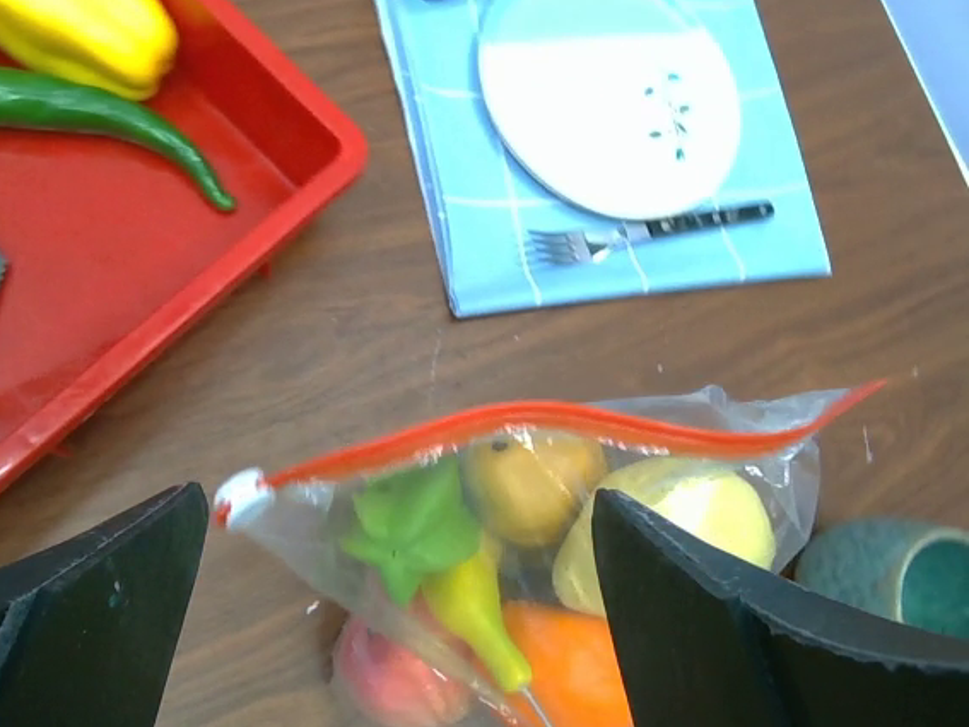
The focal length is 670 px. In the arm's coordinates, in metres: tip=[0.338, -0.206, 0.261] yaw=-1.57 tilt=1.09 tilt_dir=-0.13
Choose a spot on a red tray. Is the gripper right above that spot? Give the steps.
Red tray: pixel (120, 255)
Spot straight below the gripper: (312, 535)
Offset right in the image ≈ -0.116 m
Offset up in the image ≈ 0.154 m
Image right, in the arm's axes = (cos(yaw), sin(yaw)) = (cos(-1.57), sin(-1.57)) = (0.001, -1.000)
Image up, in the arm's axes = (-sin(yaw), cos(yaw)) = (1.000, 0.001)
Move = offset right × image right + offset up × image up = -0.116 × (0.001, -1.000) + 0.154 × (1.000, 0.001) = (0.154, 0.116) m
Goal = tip + move = (0.338, -0.206) + (0.154, 0.116) = (0.492, -0.090) m
Distance to move = √(0.154² + 0.116²) = 0.193 m
Lined up (within 0.02 m)? 0.193 ≥ 0.02, so no
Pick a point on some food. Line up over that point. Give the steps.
Food: pixel (82, 29)
Spot straight below the gripper: (312, 535)
Offset right in the image ≈ -0.134 m
Offset up in the image ≈ 0.252 m
Image right, in the arm's axes = (cos(yaw), sin(yaw)) = (cos(-1.57), sin(-1.57)) = (0.001, -1.000)
Image up, in the arm's axes = (-sin(yaw), cos(yaw)) = (1.000, 0.001)
Move = offset right × image right + offset up × image up = -0.134 × (0.001, -1.000) + 0.252 × (1.000, 0.001) = (0.252, 0.134) m
Goal = tip + move = (0.338, -0.206) + (0.252, 0.134) = (0.590, -0.072) m
Distance to move = √(0.252² + 0.134²) = 0.285 m
Lined up already (within 0.02 m)? 0.285 ≥ 0.02, so no
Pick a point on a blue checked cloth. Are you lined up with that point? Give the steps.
Blue checked cloth: pixel (484, 200)
Spot straight below the gripper: (312, 535)
Offset right in the image ≈ 0.103 m
Offset up in the image ≈ 0.218 m
Image right, in the arm's axes = (cos(yaw), sin(yaw)) = (cos(-1.57), sin(-1.57)) = (0.001, -1.000)
Image up, in the arm's axes = (-sin(yaw), cos(yaw)) = (1.000, 0.001)
Move = offset right × image right + offset up × image up = 0.103 × (0.001, -1.000) + 0.218 × (1.000, 0.001) = (0.218, -0.103) m
Goal = tip + move = (0.338, -0.206) + (0.218, -0.103) = (0.556, -0.309) m
Distance to move = √(0.218² + (-0.103)²) = 0.241 m
Lined up (within 0.02 m)? 0.241 ≥ 0.02, so no
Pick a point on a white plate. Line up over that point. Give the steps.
White plate: pixel (610, 93)
Spot straight below the gripper: (312, 535)
Offset right in the image ≈ 0.199 m
Offset up in the image ≈ 0.315 m
Image right, in the arm's axes = (cos(yaw), sin(yaw)) = (cos(-1.57), sin(-1.57)) = (0.001, -1.000)
Image up, in the arm's axes = (-sin(yaw), cos(yaw)) = (1.000, 0.001)
Move = offset right × image right + offset up × image up = 0.199 × (0.001, -1.000) + 0.315 × (1.000, 0.001) = (0.315, -0.199) m
Goal = tip + move = (0.338, -0.206) + (0.315, -0.199) = (0.653, -0.405) m
Distance to move = √(0.315² + (-0.199)²) = 0.373 m
Lined up already (within 0.02 m)? 0.373 ≥ 0.02, so no
